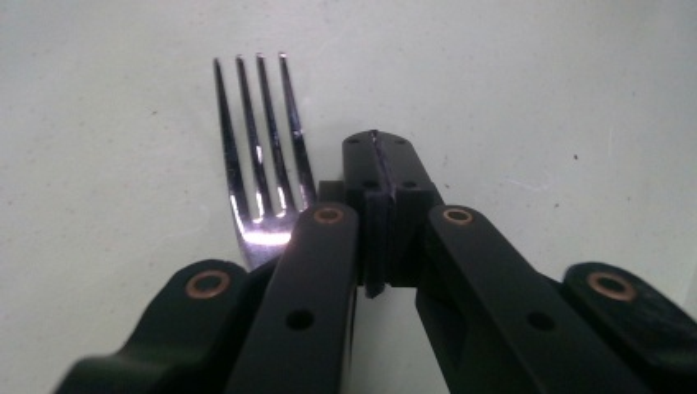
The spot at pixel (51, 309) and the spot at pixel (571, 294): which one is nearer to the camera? From the camera's viewpoint, the closer of the spot at pixel (51, 309) and the spot at pixel (571, 294) is the spot at pixel (571, 294).
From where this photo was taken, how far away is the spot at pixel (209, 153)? The distance between the camera and the spot at pixel (209, 153) comes out to 10.0 cm.
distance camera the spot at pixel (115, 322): The camera sees the spot at pixel (115, 322) at a depth of 8.8 cm.
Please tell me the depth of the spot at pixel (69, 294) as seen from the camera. The spot at pixel (69, 294) lies at roughly 8.6 cm from the camera.
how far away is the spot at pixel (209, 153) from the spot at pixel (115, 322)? The real-world distance between the spot at pixel (115, 322) and the spot at pixel (209, 153) is approximately 4.9 cm.
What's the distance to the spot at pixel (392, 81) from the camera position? The camera is separated from the spot at pixel (392, 81) by 11.7 cm.
